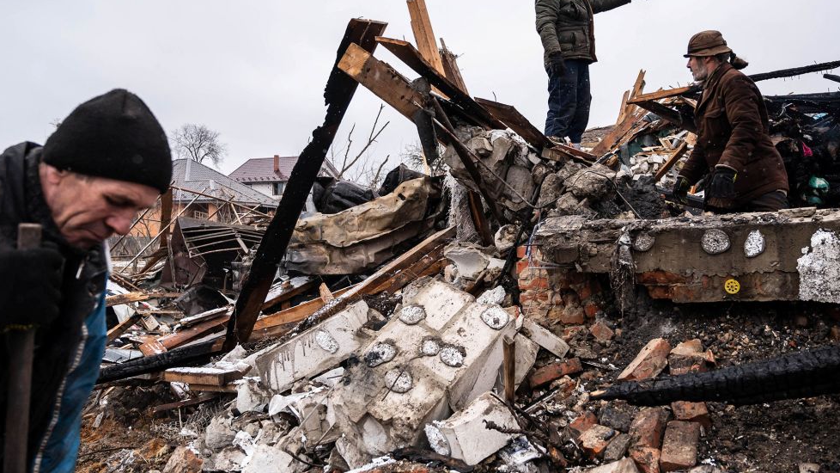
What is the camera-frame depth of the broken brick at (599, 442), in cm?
297.3
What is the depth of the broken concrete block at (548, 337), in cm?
382.2
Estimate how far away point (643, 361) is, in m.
3.287
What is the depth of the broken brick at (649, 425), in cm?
290.0
